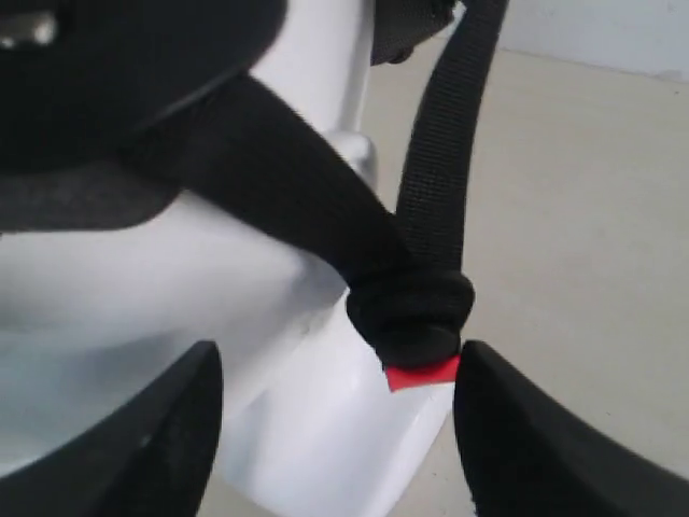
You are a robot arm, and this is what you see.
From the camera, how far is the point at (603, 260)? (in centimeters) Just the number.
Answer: 38.7
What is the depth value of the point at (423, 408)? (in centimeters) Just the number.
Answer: 29.1
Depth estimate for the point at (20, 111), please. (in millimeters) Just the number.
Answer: 77
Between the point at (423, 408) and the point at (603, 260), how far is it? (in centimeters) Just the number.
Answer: 19.0
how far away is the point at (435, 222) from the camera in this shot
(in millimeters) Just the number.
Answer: 134
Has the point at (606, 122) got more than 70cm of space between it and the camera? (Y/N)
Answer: N
